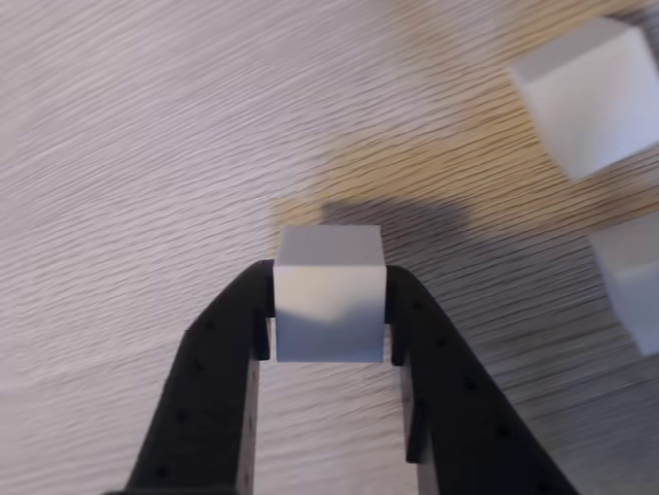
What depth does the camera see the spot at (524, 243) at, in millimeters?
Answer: 121 millimeters
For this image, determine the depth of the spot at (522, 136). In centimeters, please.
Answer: 11.6 centimeters
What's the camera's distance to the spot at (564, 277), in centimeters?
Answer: 12.1 centimeters
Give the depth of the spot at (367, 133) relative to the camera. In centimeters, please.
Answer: 12.0 centimeters
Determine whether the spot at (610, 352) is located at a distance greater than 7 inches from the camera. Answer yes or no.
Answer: no
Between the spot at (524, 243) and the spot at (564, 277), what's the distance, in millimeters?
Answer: 18 millimeters
